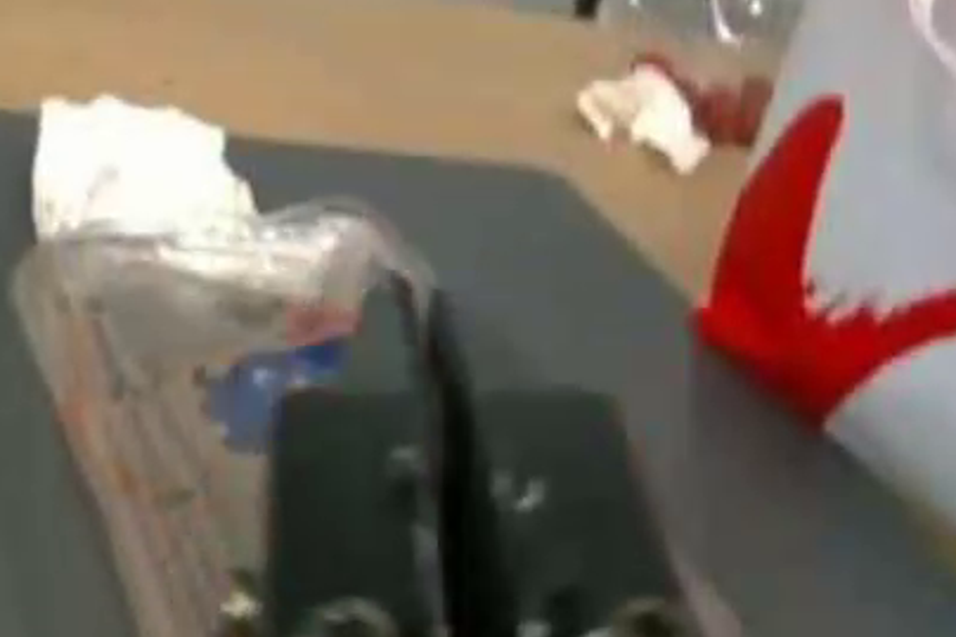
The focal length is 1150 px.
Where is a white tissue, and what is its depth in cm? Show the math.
Location: (114, 166)
Edges: (34, 170), (225, 160)
Apparent size = sqrt((225 - 34)**2 + (170 - 160)**2) = 191 px
True size ~ 6.3 cm
Distance from the camera = focal length * true size / apparent size = 1150 * 6.3 / 191 = 37.9 cm
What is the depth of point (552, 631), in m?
0.100
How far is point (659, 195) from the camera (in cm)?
57.3
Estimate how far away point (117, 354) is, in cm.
31.6
